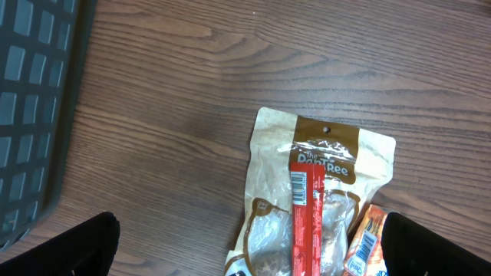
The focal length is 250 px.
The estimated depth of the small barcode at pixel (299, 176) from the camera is 24.9 cm.
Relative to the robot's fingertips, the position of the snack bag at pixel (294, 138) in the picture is higher.
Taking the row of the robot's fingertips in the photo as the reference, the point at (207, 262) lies below it.
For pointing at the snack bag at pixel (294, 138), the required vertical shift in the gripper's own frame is down.
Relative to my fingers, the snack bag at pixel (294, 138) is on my right.
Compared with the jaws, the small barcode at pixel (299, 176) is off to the right.
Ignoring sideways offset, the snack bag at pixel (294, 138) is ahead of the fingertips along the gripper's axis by 16.8 cm.
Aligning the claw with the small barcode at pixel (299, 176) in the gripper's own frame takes 5.4 cm right and 7.1 cm down.
